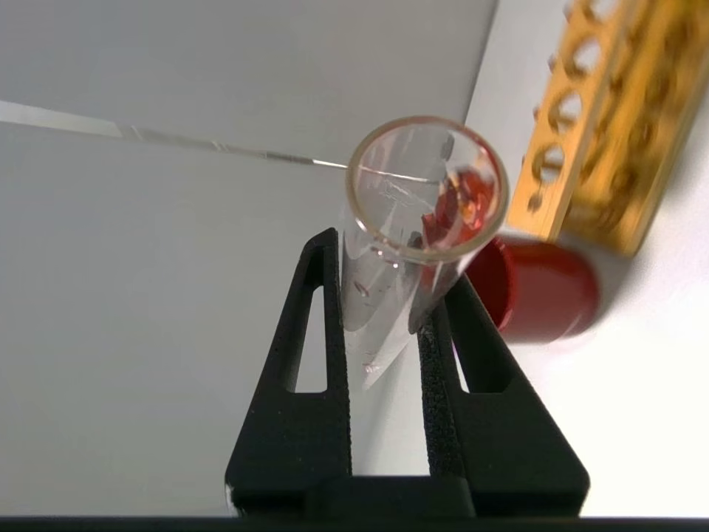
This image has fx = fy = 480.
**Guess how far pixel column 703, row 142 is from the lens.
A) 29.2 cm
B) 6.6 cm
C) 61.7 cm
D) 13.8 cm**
A) 29.2 cm

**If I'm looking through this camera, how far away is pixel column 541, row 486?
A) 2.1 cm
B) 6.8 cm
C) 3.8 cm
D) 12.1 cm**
B) 6.8 cm

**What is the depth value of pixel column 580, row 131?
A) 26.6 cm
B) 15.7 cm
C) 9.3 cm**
A) 26.6 cm

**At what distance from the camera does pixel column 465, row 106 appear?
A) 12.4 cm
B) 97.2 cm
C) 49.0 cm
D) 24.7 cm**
C) 49.0 cm

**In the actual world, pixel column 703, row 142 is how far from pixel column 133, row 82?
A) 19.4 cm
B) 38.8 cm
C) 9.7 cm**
B) 38.8 cm

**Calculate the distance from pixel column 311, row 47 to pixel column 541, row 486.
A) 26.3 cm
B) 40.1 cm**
B) 40.1 cm

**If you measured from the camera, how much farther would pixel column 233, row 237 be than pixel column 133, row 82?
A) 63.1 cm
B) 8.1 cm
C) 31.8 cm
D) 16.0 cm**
B) 8.1 cm

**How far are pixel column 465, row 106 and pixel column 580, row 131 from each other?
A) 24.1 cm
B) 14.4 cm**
A) 24.1 cm

